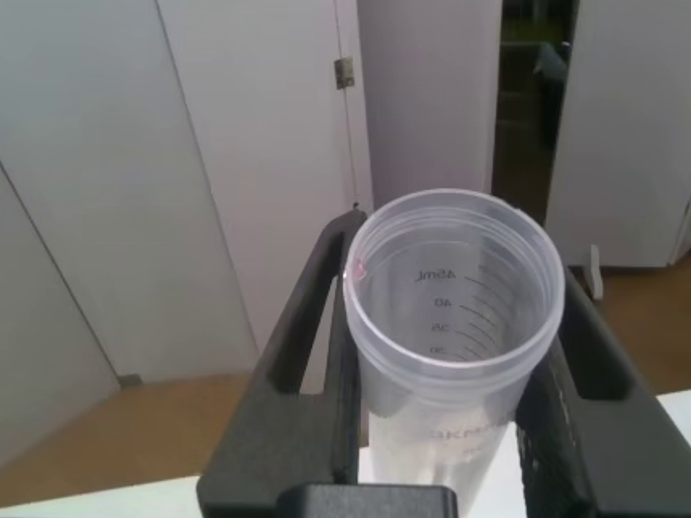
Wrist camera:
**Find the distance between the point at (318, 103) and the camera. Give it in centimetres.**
82.0 cm.

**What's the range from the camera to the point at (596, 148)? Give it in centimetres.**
The point at (596, 148) sits about 135.3 cm away.

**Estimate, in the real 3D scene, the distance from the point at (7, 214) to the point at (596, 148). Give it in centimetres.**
141.8 cm or so.

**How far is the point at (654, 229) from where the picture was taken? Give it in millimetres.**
Around 1476 mm.

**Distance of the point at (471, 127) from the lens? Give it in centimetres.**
Close to 97.9 cm.

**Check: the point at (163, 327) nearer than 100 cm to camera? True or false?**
False.

